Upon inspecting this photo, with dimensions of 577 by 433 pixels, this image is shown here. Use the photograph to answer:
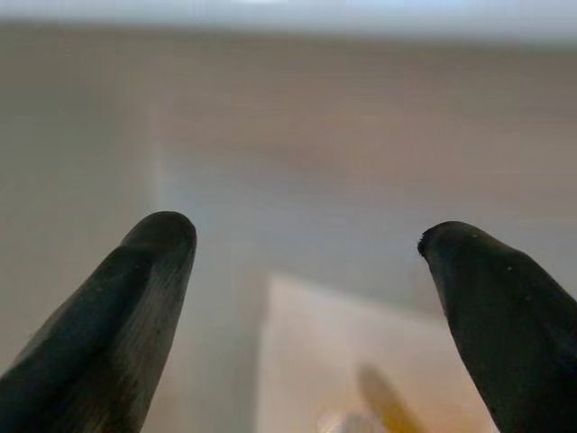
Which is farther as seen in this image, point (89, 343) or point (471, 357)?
point (471, 357)

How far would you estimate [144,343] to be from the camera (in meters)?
0.07

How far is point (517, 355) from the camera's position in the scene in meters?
0.07

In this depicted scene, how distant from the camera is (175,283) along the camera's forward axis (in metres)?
0.08

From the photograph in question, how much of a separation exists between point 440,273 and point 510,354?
0.03m

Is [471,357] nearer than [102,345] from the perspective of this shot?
No

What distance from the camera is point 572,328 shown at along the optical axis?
0.195 ft

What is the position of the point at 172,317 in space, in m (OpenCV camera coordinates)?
(-0.026, 0.024, 0.081)

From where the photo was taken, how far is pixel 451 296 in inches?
3.46

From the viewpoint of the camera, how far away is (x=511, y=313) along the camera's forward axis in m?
0.07

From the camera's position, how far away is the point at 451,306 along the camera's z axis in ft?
0.29

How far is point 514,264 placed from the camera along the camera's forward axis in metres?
0.07

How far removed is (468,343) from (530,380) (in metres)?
0.02

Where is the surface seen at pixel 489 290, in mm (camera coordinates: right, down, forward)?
(40, 16, 73)

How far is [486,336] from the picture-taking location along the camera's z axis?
74 millimetres

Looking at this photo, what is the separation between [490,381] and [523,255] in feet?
0.09

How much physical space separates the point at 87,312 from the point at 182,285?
3.0 cm

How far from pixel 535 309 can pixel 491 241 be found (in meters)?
0.02

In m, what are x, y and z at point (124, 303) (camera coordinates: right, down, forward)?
(-0.028, 0.015, 0.061)
